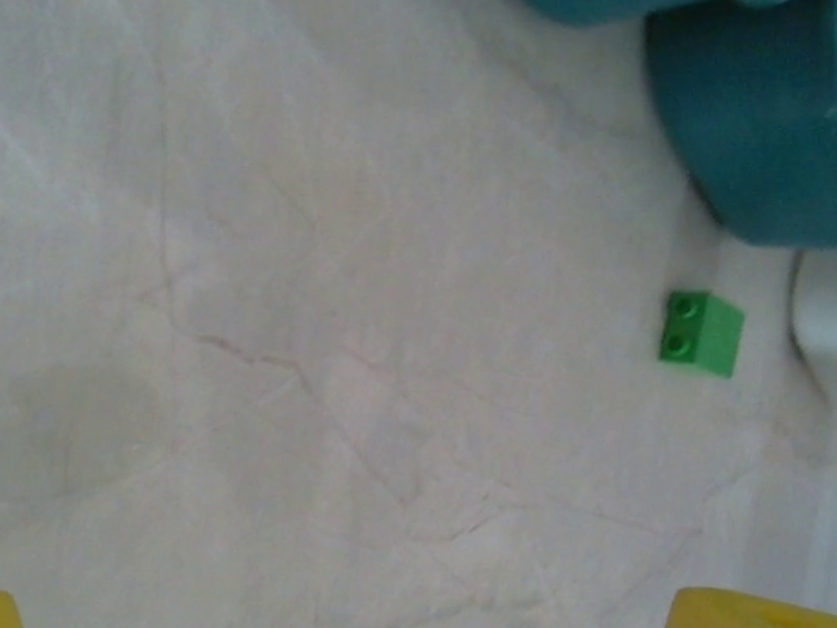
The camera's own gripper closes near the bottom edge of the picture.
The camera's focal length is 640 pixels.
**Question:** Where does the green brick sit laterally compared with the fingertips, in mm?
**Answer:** right: 153 mm

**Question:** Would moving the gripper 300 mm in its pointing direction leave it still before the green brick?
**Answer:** no

